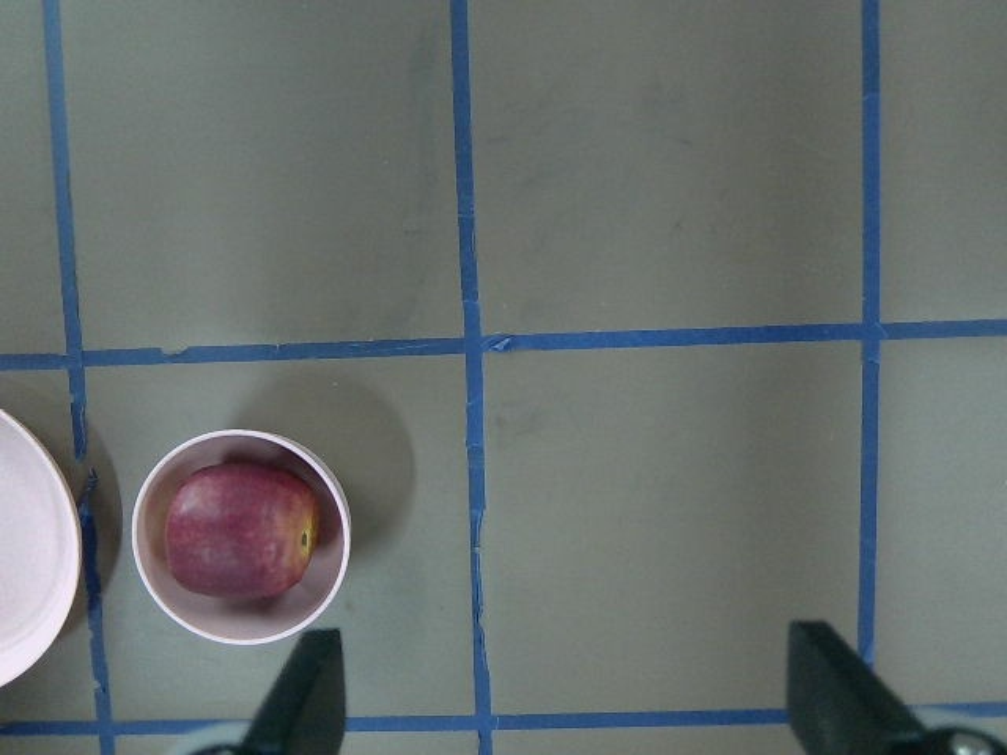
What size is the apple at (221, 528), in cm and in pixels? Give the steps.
True size ~ 7.7 cm
Edges: (165, 525), (315, 535)
Size in the image = sqrt((315 - 165)**2 + (535 - 525)**2) = 150 px
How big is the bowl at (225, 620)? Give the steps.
True size ~ 11.7 cm
Edges: (132, 537), (350, 537)
Size in the image = 350 - 132 = 218 px
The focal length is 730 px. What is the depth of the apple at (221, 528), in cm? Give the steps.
Distance from the camera = focal length * true size / size in the image = 730 * 7.7 / 150 = 37.5 cm
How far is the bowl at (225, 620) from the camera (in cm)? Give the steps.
Distance from the camera = focal length * true size / size in the image = 730 * 11.7 / 218 = 39.2 cm
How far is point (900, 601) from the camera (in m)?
0.444
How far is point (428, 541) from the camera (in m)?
0.449
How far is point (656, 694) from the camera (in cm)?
45.3
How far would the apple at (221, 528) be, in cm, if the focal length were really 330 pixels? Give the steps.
Distance from the camera = focal length * true size / size in the image = 330 * 7.7 / 150 = 16.9 cm
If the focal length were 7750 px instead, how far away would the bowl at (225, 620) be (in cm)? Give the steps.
Distance from the camera = focal length * true size / size in the image = 7750 * 11.7 / 218 = 415.9 cm
